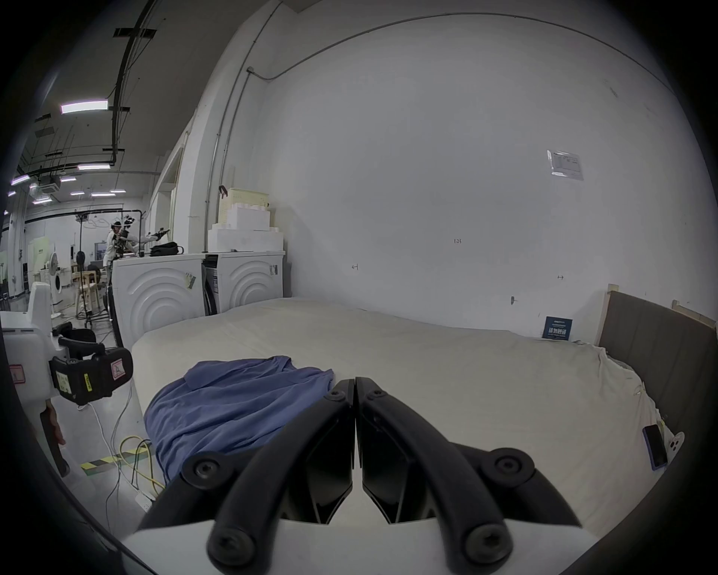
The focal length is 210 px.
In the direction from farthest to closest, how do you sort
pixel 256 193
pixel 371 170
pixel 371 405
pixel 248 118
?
1. pixel 248 118
2. pixel 256 193
3. pixel 371 170
4. pixel 371 405

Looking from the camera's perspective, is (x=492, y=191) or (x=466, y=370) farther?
(x=492, y=191)

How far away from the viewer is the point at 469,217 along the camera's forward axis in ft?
3.328

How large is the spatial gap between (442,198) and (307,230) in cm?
103.1

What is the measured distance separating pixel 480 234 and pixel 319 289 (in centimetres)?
116.1

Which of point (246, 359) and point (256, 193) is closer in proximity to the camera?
point (246, 359)

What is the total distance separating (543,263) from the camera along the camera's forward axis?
2.729 feet

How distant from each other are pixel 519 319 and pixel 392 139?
1.332 m

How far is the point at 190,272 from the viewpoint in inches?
37.72

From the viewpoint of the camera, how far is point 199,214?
1.593m

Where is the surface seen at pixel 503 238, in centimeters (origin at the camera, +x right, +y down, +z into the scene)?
(75.7, -26.1, 93.7)

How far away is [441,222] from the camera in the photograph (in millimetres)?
1100

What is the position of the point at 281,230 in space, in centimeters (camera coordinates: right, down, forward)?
(-68.8, -51.5, 176.1)

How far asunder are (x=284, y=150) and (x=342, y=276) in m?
1.375

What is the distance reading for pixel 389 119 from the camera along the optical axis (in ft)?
3.746

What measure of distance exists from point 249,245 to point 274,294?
1.389ft

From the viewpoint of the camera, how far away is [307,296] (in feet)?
5.500

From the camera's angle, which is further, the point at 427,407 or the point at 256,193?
the point at 256,193

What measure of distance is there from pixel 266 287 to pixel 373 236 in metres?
0.855

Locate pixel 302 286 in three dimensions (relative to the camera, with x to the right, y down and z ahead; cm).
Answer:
(-46.5, -1.6, 169.1)

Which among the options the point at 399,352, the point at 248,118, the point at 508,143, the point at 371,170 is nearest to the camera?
the point at 399,352

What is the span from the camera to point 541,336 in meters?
0.861

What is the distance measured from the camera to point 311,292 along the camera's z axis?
1.644 metres
